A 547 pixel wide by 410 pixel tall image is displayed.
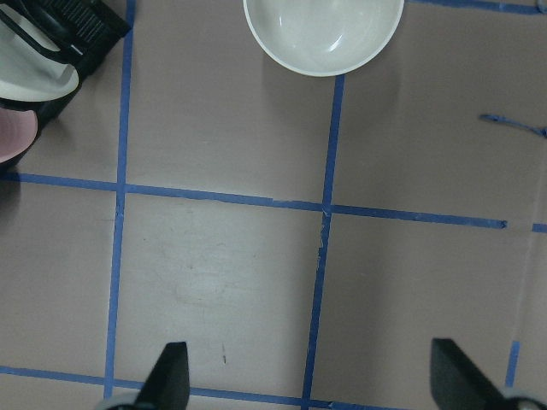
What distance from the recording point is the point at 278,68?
44.3 cm

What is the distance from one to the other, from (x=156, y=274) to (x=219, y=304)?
0.268 ft

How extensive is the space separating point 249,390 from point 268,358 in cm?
4.7

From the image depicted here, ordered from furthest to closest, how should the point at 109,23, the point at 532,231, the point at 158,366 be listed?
the point at 532,231
the point at 109,23
the point at 158,366

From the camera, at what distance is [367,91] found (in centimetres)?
44.4

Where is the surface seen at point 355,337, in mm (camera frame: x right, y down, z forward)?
(96, 157, 473)

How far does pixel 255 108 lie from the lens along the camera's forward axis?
44.8 centimetres

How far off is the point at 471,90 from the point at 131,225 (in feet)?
1.366

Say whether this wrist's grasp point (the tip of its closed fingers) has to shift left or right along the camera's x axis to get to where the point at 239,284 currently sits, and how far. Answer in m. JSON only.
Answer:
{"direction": "left", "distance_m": 0.055}

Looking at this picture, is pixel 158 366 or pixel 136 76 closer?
pixel 158 366

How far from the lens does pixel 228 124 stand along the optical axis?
450mm

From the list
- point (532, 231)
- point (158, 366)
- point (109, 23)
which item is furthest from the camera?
point (532, 231)

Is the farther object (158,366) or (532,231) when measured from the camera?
(532,231)

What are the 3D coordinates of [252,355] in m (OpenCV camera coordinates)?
(-0.028, 0.180, 0.477)

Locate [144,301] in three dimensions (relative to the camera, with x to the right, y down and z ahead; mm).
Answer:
(-156, 114, 473)

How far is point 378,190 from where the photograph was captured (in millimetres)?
454

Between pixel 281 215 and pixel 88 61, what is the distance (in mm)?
269

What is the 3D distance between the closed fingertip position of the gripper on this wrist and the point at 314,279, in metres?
0.309

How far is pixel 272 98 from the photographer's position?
446mm

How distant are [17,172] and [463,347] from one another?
56.2 centimetres

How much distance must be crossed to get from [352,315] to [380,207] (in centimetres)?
13.3

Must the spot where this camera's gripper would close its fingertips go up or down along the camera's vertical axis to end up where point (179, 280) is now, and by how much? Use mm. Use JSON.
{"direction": "down", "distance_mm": 30}

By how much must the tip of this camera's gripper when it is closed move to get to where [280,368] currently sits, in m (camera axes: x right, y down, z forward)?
(-0.006, 0.138, 0.318)

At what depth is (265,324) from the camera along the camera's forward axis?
47.3 centimetres

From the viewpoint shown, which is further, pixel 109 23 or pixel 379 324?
pixel 379 324

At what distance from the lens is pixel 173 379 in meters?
0.125

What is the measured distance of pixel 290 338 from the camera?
47.4 cm
